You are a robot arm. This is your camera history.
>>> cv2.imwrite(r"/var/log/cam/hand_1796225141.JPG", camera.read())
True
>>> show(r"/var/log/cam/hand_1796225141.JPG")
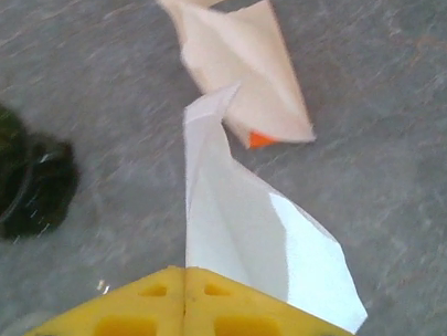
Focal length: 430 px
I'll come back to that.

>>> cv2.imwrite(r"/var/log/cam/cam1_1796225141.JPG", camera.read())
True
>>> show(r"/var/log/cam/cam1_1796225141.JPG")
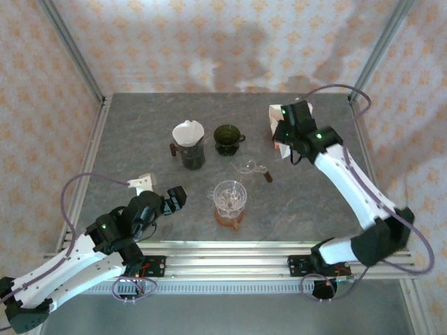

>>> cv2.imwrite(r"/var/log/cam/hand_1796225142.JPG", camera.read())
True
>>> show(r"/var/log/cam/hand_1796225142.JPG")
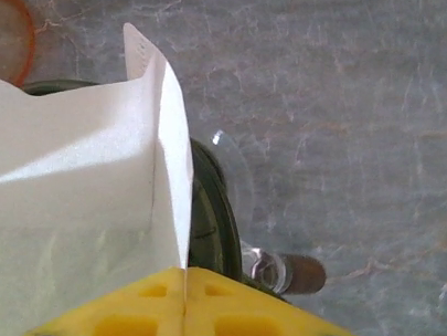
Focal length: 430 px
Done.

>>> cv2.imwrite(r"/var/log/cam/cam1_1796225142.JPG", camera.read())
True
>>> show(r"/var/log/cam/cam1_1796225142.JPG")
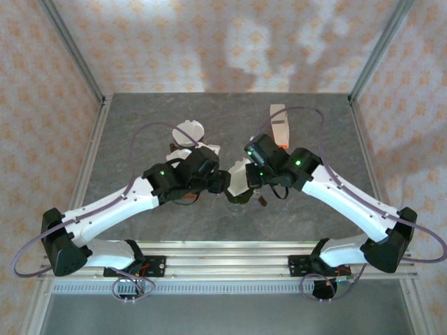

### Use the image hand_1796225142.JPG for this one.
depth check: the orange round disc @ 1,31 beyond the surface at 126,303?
yes

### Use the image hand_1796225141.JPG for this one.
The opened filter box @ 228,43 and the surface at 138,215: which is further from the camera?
the surface at 138,215

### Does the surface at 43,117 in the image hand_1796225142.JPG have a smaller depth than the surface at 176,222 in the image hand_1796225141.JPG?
yes

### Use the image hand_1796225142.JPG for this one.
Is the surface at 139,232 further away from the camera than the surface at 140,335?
yes

